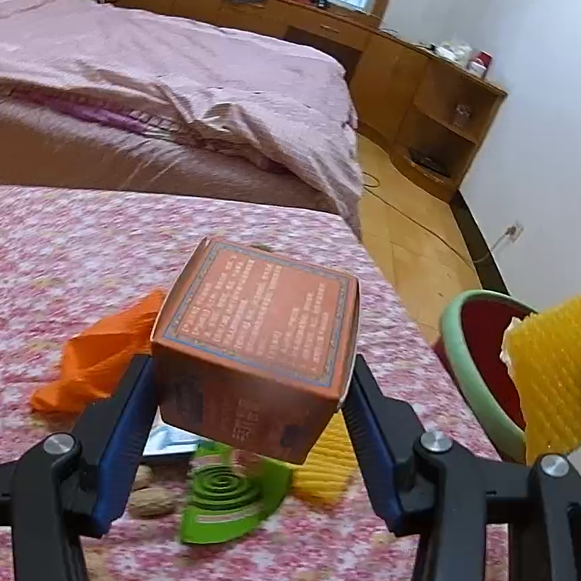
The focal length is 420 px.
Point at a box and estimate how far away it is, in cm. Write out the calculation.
Pixel: (259, 350)
Edge pixels: (157, 321), (349, 378)
Size in the image = √((349 − 157)² + (378 − 321)²) = 200 px
Physical size ≈ 4.8 cm
Distance = focal length × physical size ÷ size in the image = 420 × 4.8 ÷ 200 = 10.1 cm
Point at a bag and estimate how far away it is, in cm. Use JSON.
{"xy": [99, 357], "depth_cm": 23.6}
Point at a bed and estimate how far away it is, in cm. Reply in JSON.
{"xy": [96, 72], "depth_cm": 89.1}
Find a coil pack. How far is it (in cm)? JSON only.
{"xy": [232, 499], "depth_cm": 20.7}
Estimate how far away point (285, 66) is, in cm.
151.1
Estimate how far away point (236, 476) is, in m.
0.217
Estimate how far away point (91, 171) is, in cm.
86.1
